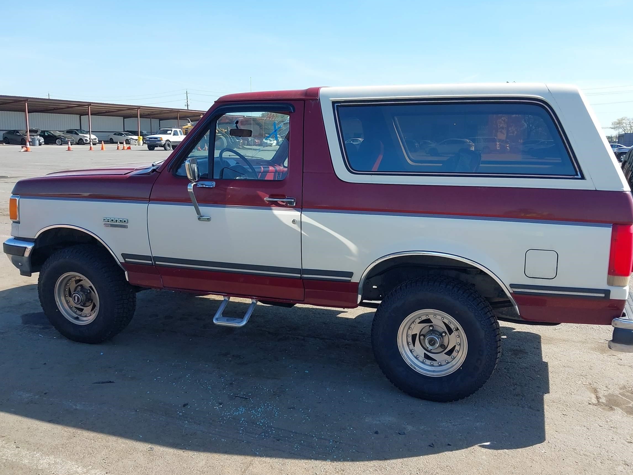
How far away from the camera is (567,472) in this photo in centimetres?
304

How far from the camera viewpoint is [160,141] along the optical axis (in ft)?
145

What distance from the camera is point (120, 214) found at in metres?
4.49

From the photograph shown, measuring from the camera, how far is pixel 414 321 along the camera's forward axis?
12.6ft

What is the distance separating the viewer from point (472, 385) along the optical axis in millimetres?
3715

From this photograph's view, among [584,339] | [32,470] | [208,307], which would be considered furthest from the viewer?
[208,307]

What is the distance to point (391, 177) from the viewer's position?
3.75 m

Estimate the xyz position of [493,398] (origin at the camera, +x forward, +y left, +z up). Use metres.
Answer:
(3.89, -1.28, -1.16)

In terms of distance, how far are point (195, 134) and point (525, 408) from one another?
10.4 feet

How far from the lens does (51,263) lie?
4.74 meters

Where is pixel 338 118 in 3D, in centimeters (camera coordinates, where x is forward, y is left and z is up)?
(397, -16, 88)

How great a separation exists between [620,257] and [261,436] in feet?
8.18

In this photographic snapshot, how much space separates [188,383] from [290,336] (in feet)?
3.96

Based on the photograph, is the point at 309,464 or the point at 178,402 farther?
the point at 178,402

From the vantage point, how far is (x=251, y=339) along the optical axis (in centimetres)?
502

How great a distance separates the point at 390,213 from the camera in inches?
146

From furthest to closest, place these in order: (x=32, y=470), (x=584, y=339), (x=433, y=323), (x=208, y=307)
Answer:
(x=208, y=307) > (x=584, y=339) > (x=433, y=323) > (x=32, y=470)

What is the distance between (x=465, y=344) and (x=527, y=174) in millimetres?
1216

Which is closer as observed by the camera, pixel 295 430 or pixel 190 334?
pixel 295 430

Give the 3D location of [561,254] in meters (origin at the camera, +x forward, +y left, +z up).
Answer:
(3.40, -1.56, -0.11)

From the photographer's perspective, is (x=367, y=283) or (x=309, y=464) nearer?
(x=309, y=464)

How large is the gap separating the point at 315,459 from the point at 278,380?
1.07m

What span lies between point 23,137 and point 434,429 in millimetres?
54393
